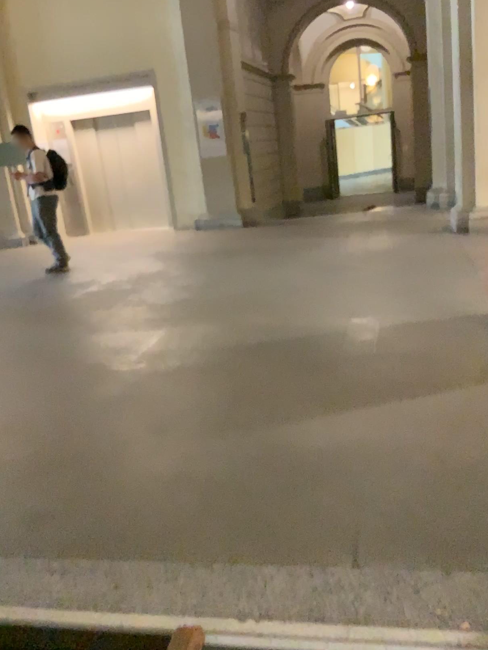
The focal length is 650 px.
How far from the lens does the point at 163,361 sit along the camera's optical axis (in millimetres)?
4225

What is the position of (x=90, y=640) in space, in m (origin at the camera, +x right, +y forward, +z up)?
(-0.46, 1.93, -0.94)

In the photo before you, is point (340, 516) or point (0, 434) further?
point (0, 434)

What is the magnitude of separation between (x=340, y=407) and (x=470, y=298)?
2089 mm

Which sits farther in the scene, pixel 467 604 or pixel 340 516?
pixel 340 516

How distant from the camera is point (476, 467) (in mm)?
2454

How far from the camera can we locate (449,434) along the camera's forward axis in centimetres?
276

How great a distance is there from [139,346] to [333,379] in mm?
1643

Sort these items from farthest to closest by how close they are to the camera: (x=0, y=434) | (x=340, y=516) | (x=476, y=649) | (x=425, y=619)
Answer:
(x=0, y=434), (x=340, y=516), (x=425, y=619), (x=476, y=649)

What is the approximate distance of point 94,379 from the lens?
13.2ft

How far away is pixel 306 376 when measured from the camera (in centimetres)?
364

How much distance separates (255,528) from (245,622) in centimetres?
47

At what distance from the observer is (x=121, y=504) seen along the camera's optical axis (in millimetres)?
2517

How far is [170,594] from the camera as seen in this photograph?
196cm

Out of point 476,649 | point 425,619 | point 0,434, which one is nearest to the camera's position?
point 476,649

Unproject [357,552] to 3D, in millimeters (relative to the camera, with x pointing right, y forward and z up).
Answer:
(362, 2046, -724)

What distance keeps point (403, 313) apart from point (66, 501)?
286 centimetres

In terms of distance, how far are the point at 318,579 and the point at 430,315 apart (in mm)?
2870

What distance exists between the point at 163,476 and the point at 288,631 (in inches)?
42.8

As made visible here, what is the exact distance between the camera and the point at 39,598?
2.01 meters

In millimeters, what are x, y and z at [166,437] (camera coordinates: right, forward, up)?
(-367, 3088, -537)

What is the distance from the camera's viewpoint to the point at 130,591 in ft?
6.52
